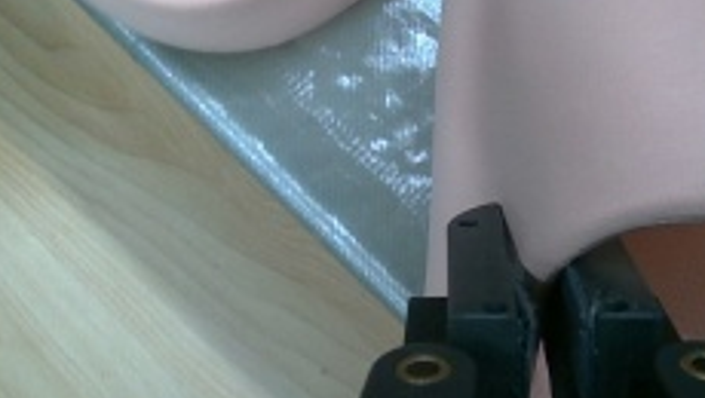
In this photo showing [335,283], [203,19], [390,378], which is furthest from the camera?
[335,283]

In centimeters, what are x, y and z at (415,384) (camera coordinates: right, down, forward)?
(0.6, 1.9, 6.6)

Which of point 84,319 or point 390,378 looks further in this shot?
point 84,319

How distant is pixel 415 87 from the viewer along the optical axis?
6.98 inches

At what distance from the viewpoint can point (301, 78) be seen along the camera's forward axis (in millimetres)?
181

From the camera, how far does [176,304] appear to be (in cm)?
36.9

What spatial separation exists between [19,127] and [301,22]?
0.281m

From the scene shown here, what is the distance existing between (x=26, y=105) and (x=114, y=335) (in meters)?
0.139

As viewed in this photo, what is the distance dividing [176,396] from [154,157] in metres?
0.128

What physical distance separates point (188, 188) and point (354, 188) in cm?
22.5

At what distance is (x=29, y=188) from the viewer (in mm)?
393

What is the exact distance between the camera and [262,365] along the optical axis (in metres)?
0.356

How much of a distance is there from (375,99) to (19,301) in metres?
0.282

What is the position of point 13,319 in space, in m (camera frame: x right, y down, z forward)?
(-0.173, 0.064, 0.380)

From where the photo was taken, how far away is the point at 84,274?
380 mm

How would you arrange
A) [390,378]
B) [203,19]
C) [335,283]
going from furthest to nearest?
[335,283] → [203,19] → [390,378]

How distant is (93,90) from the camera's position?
0.400 meters

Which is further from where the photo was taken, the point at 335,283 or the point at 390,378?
the point at 335,283

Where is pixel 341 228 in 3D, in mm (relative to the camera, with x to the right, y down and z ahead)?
(-2, 7, 170)

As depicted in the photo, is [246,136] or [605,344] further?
[246,136]

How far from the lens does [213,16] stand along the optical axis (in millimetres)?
165

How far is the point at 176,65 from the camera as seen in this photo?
7.17 inches

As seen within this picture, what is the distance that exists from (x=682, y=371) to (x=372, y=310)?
294mm
